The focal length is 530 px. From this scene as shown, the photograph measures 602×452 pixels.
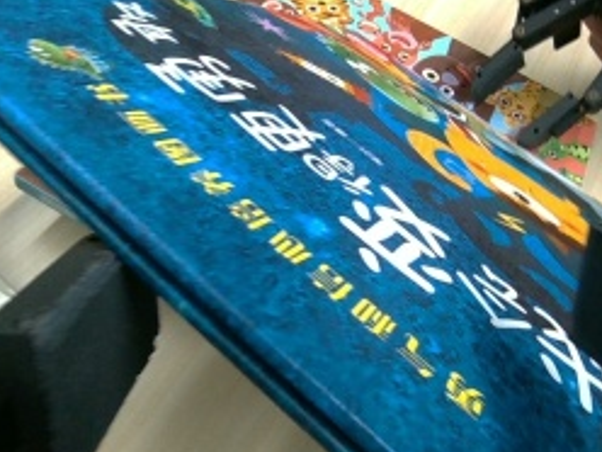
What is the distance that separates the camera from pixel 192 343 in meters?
0.261

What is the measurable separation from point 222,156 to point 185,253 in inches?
1.25

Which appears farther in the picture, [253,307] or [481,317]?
[481,317]

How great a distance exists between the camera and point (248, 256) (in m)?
0.083

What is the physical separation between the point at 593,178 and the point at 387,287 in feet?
1.123

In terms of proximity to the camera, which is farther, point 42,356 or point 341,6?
point 341,6

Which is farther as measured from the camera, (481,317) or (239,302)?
(481,317)

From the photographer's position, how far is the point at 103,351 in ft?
0.246

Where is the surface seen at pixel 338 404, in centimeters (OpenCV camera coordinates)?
(0.5, 2.3, 6.9)

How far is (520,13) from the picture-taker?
323 mm

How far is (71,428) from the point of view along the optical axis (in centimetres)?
6.9

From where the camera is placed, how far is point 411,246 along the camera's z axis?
0.118 meters

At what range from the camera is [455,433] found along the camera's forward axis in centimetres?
7.4

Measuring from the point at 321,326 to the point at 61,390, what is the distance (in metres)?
0.035

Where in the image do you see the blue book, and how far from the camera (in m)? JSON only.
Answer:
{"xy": [292, 185], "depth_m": 0.110}

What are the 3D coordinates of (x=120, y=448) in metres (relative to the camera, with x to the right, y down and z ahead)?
(-0.078, 0.096, 0.233)

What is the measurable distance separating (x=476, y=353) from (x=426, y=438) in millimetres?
26

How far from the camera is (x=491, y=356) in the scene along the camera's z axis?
94 millimetres
